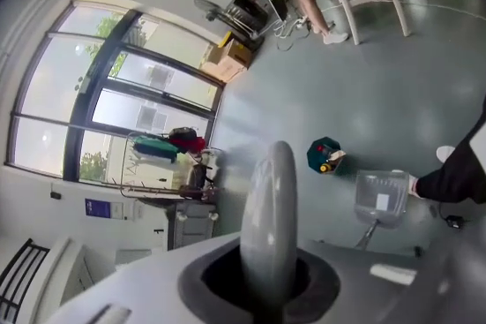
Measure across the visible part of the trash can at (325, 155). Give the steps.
Real size ≈ 20.3 cm
Edge pixels: (310, 146), (338, 164)
Size in pixels = sqrt((338 - 310)^2 + (164 - 146)^2) = 33 px
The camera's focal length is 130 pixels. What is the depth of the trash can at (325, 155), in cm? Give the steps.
Distance = focal length * real size / size in pixels = 130 * 20.3 / 33 = 80.0 cm
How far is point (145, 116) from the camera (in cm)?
187.7
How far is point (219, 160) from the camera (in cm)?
228.7
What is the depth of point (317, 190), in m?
0.98
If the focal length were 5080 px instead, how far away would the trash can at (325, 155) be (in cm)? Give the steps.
Distance = focal length * real size / size in pixels = 5080 * 20.3 / 33 = 3125.0 cm
